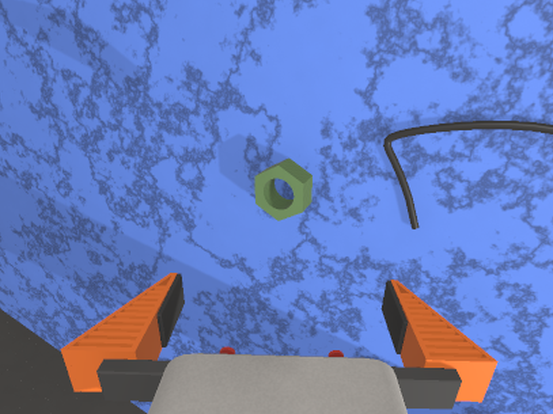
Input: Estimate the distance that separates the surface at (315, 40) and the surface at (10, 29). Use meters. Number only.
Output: 0.289
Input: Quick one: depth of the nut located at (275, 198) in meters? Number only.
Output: 0.281
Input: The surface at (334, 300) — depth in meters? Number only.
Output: 0.306
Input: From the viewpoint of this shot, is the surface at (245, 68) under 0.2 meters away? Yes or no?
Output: No.
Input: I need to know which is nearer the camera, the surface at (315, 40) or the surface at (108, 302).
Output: surface at (315, 40)
